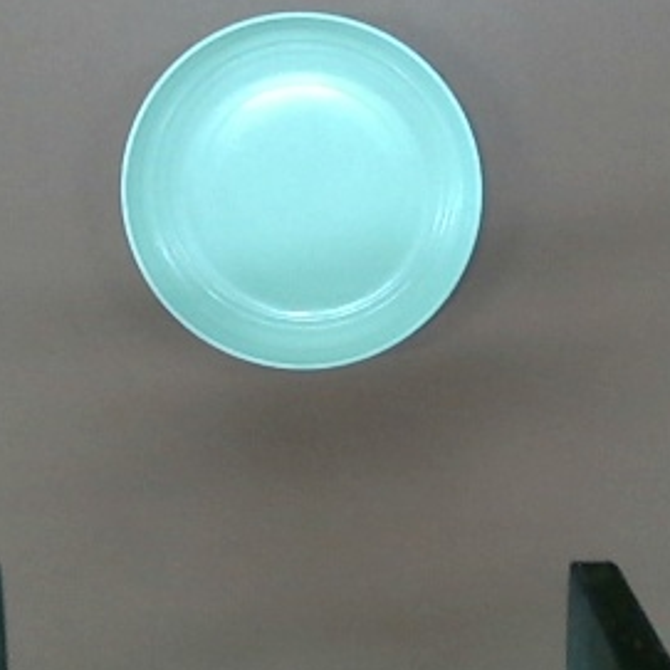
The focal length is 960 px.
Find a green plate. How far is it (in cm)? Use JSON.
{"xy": [302, 191], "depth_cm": 54.4}
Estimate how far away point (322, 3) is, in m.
0.535
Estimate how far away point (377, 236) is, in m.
0.547
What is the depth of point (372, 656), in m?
0.593
